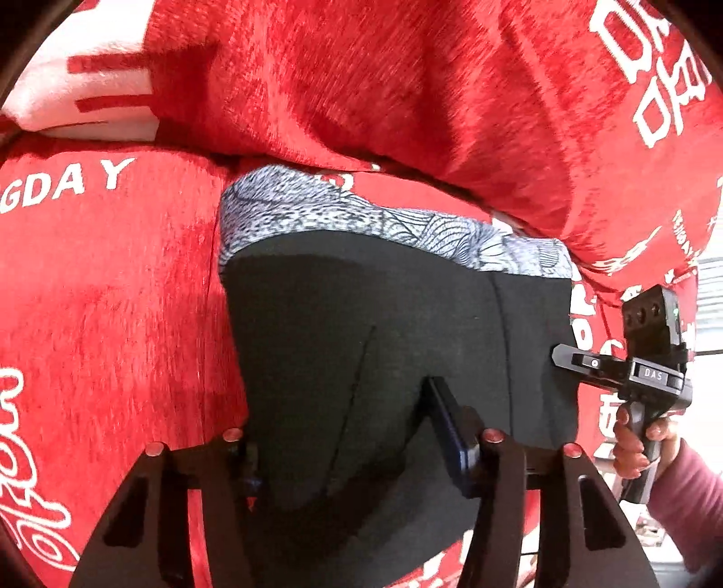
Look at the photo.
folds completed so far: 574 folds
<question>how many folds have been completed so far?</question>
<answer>574 folds</answer>
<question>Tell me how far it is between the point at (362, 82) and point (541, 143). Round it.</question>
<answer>around 14 centimetres</answer>
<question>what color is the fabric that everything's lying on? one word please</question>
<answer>red</answer>
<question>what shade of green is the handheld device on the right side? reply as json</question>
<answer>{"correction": "the handheld device isn't green", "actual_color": "black"}</answer>
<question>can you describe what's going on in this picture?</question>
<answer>a black piece of fabric with a black and white patterned band along its top edge is laid out on red fabric printed with white lettering. dark gripper jaws reach in from the bottom of the view. on the right, a hand is holding another black gripper device.</answer>
